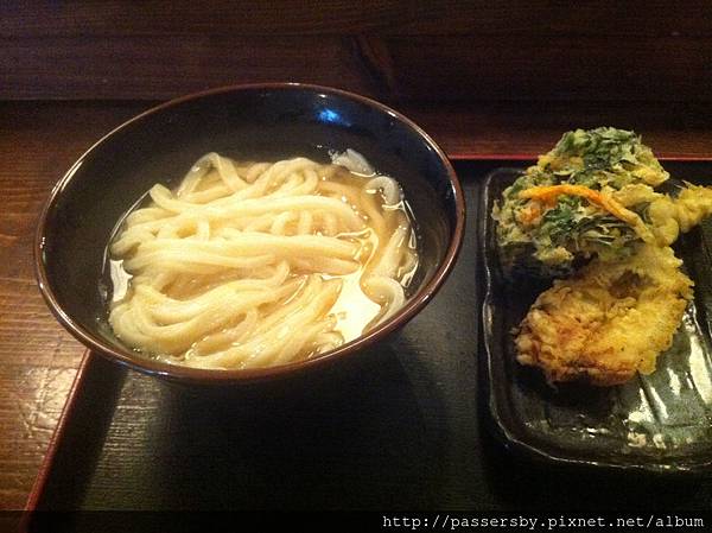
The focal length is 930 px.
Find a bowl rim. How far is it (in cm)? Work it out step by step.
Location: (265, 370)
Endpoints: (44, 296), (464, 217)
Size in pixels = √((464 - 44)² + (296 - 217)²) = 427 px
Physical size ≈ 16.4 cm
Depth = focal length · physical size / size in pixels = 930 · 16.4 / 427 = 35.7 cm
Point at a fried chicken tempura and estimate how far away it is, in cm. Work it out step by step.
Location: (608, 318)
Endpoints: (522, 363), (688, 278)
Size in pixels = √((688 - 522)² + (363 - 278)²) = 186 px
Physical size ≈ 9.1 cm
Depth = focal length · physical size / size in pixels = 930 · 9.1 / 186 = 45.5 cm
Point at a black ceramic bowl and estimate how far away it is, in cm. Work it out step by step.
Location: (253, 140)
Endpoints: (36, 240), (442, 154)
Size in pixels = √((442 - 36)² + (240 - 154)²) = 415 px
Physical size ≈ 19.5 cm
Depth = focal length · physical size / size in pixels = 930 · 19.5 / 415 = 43.7 cm
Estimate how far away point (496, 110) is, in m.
0.608
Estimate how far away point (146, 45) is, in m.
0.604
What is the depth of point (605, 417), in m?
0.422
